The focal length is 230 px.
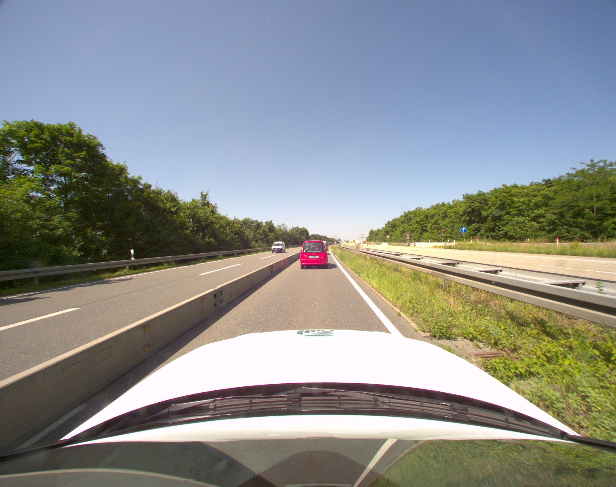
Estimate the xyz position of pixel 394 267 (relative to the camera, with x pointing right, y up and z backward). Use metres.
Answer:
(3.26, -0.98, -9.13)

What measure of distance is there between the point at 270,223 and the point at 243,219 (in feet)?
43.0

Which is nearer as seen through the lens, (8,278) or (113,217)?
(8,278)

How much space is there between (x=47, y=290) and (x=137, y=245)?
9.32 meters

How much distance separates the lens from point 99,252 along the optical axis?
51.7 feet

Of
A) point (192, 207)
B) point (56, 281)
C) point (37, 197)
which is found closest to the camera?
point (56, 281)

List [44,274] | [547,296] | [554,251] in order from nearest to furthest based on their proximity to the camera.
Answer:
[547,296], [44,274], [554,251]

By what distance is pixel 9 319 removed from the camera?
4.79 m

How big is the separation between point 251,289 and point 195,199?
2151 centimetres

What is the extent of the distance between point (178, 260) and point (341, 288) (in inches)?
665

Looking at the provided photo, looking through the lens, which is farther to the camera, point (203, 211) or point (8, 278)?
point (203, 211)

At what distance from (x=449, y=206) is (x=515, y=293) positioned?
5883 centimetres

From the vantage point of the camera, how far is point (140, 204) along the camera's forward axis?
17774 mm

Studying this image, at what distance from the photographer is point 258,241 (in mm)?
47568

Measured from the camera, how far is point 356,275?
1012 cm

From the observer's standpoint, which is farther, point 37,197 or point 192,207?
point 192,207

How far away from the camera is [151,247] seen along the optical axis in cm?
1765

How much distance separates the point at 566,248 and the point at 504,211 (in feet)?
88.3

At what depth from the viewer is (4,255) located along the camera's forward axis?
29.0 feet

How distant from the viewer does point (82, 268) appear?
10147mm

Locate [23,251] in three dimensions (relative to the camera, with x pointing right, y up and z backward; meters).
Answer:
(-12.19, -0.38, -9.72)

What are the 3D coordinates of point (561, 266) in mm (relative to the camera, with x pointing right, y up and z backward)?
(8910, -856, -8241)

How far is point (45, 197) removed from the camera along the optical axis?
14.1 m
